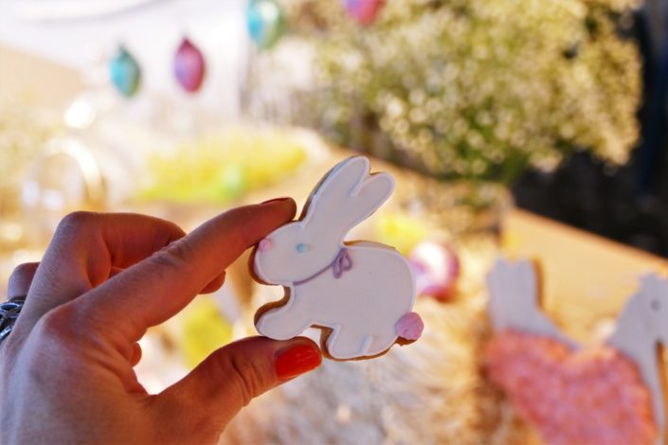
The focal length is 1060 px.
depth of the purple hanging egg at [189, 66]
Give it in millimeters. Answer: 965 mm
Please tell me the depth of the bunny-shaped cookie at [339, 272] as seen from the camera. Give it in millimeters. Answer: 425 mm
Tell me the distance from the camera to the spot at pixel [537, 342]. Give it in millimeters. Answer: 567 mm
